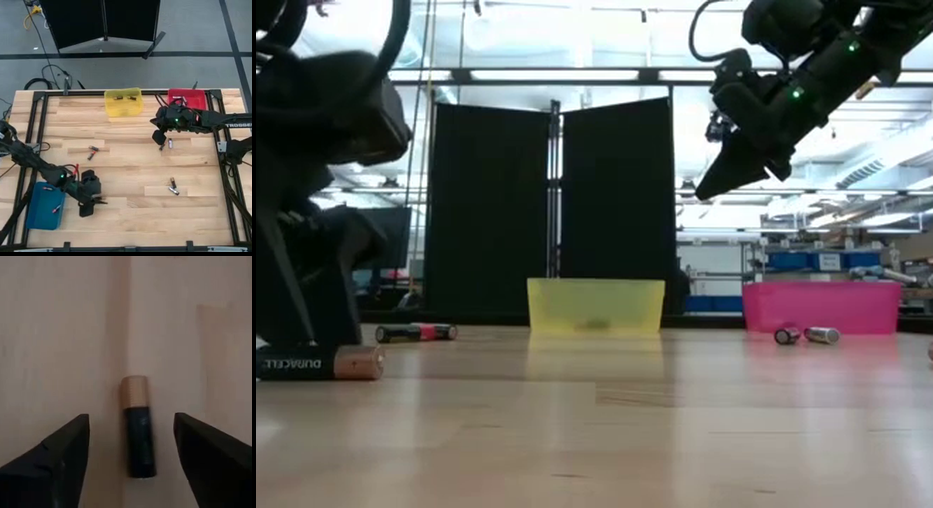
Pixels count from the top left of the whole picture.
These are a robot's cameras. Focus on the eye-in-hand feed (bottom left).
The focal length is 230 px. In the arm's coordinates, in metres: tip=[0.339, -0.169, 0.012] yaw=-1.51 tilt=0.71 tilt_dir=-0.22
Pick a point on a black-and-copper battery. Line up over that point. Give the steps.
Black-and-copper battery: pixel (137, 426)
Where the gripper would land: (132, 423)
Error right in the picture: about 0.001 m
Error up in the picture: about -0.001 m
Picture right, in the arm's axes = (cos(yaw), sin(yaw)) = (cos(-1.51), sin(-1.51)) = (0.061, -0.998)
Picture up, in the arm's axes = (-sin(yaw), cos(yaw)) = (0.998, 0.061)
Move = error right * picture right + error up * picture up = 0.001 * (0.061, -0.998) + (-0.001) * (0.998, 0.061) = (-0.001, -0.001) m
Goal = tip + move = (0.339, -0.169) + (-0.001, -0.001) = (0.338, -0.170) m
Distance to move = sqrt((-0.001)^2 + (-0.001)^2) = 0.001 m
Already lined up (within 0.02 m)? 0.001 < 0.02, so yes
